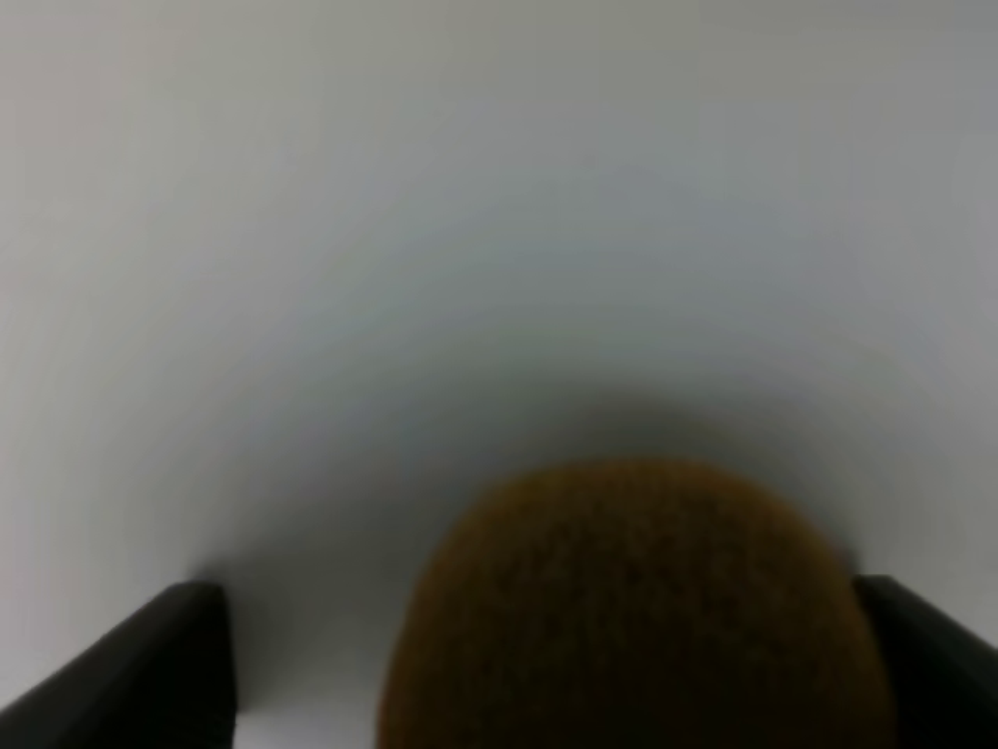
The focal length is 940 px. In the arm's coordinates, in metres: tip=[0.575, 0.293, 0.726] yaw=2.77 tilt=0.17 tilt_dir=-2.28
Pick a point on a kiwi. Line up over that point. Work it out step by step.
Kiwi: pixel (624, 624)
Spot straight below the gripper: (533, 610)
Offset right in the image ≈ 0.007 m
Offset up in the image ≈ 0.011 m
Image right, in the arm's axes = (cos(yaw), sin(yaw)) = (cos(2.77), sin(2.77)) = (-0.932, 0.363)
Image up, in the arm's axes = (-sin(yaw), cos(yaw)) = (-0.363, -0.932)
Move = offset right * image right + offset up * image up = 0.007 * (-0.932, 0.363) + 0.011 * (-0.363, -0.932) = (-0.011, -0.008) m
Goal = tip + move = (0.575, 0.293) + (-0.011, -0.008) = (0.564, 0.285) m
Distance to move = sqrt((-0.011)^2 + (-0.008)^2) = 0.014 m
Lined up before the move (within 0.02 m)? 0.014 < 0.02, so yes
